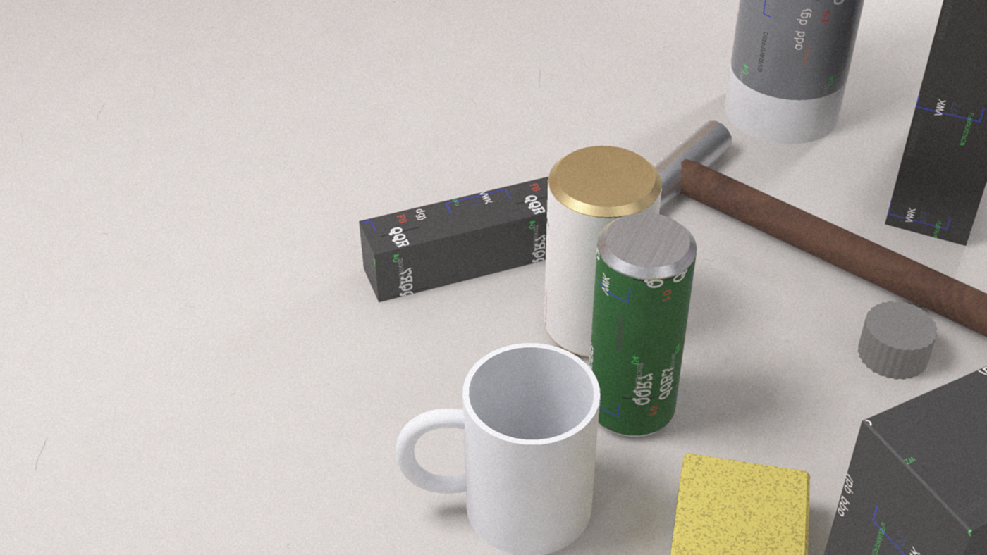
Q: What's the z-distance of the cap at 897,340 from the camera in cm?
A: Approx. 77.9 centimetres.
Q: Identify the one closer to the camera: the can at 640,320 or the box at 455,239.
A: The can.
Q: Is point 628,201 further away from the camera than point 792,218?
A: No.
